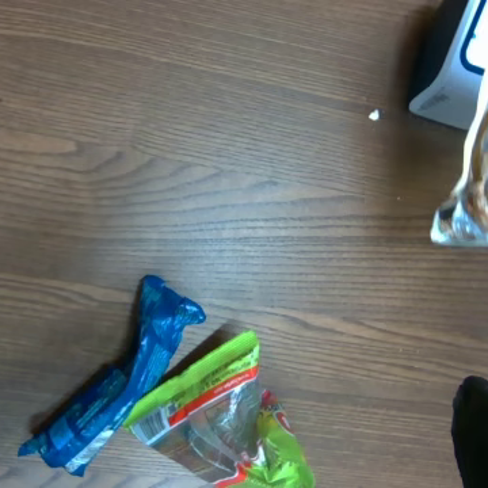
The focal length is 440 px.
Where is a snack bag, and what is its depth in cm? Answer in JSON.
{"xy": [205, 419], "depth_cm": 34.5}
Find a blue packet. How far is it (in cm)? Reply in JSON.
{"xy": [72, 438], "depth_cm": 34.1}
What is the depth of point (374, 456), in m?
0.428
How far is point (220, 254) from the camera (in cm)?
40.6
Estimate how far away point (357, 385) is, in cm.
42.6
